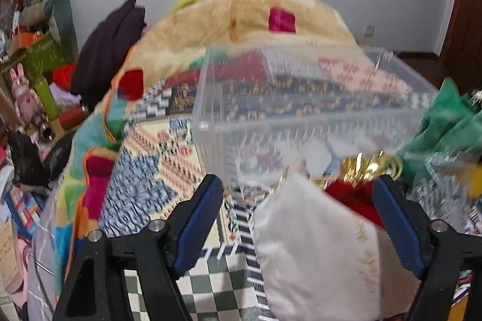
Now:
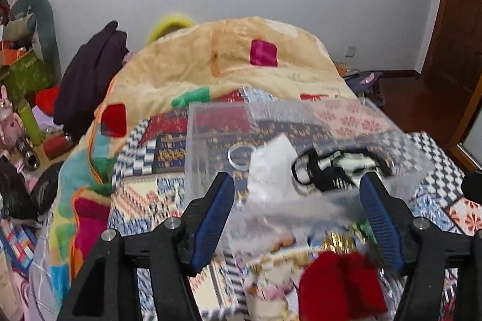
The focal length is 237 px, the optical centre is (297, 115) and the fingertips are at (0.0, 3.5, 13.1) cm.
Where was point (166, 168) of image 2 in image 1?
[179, 111]
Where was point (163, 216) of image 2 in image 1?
[171, 152]
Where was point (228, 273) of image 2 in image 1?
[234, 208]
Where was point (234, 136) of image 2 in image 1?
[251, 85]
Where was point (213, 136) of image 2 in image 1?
[230, 85]
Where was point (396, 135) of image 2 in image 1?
[415, 95]
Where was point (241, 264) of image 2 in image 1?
[249, 199]
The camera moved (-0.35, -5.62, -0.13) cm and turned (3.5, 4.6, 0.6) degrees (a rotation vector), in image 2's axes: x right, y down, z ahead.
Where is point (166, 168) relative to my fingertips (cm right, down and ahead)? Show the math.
Same point in image 1: (179, 111)
Lens distortion: too large to triangulate
Depth by eye ≈ 26.8 cm
Right of the camera ≈ -17.1 cm
Down from the camera ≈ 6.9 cm
Offset = (right, down, depth) - fingertips = (-17.1, 6.9, 26.8) - (0.0, 3.5, 13.1) = (-17.1, 3.4, 13.7) cm
Between the fingers? no
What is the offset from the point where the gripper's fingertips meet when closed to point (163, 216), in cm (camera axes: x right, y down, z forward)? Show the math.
Same point in image 1: (171, 152)
Lens distortion: too large to triangulate
Depth by eye ≈ 21.2 cm
Right of the camera ≈ -14.8 cm
Down from the camera ≈ 11.0 cm
Offset = (right, down, depth) - fingertips = (-14.8, 11.0, 21.2) - (0.0, 3.5, 13.1) = (-14.8, 7.5, 8.1) cm
Between the fingers? no
